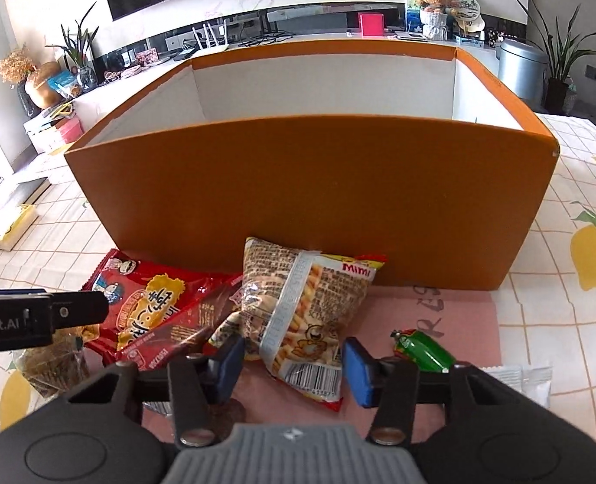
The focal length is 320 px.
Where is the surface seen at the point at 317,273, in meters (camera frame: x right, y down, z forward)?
(0.010, 0.015, 0.156)

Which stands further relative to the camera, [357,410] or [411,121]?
[357,410]

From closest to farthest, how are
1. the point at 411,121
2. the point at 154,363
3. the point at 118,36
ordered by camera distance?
the point at 411,121 → the point at 154,363 → the point at 118,36

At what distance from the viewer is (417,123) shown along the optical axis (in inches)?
4.95

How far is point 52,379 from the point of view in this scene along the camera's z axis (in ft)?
0.450

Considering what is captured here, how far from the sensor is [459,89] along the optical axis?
0.269m

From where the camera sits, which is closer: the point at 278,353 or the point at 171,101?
the point at 278,353

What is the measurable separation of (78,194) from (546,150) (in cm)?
48.1

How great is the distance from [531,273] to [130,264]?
0.960ft

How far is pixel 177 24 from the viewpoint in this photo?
1.484 m

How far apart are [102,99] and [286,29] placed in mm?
1155

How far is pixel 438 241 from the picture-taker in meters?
0.170

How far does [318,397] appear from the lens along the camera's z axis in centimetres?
14.4

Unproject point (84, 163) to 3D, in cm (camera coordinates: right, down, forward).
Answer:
(-13.6, -5.3, 17.1)

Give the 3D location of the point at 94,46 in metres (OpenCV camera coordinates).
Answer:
(-1.327, -1.328, 1.541)

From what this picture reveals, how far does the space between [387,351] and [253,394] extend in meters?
0.079

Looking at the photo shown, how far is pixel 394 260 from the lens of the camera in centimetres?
18.7

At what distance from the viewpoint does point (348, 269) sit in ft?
0.523

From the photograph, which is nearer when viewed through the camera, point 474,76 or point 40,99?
point 474,76

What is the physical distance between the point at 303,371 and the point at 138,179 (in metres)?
0.142

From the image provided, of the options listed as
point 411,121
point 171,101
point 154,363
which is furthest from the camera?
point 171,101

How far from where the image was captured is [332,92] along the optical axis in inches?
12.52

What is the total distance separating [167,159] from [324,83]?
0.217m
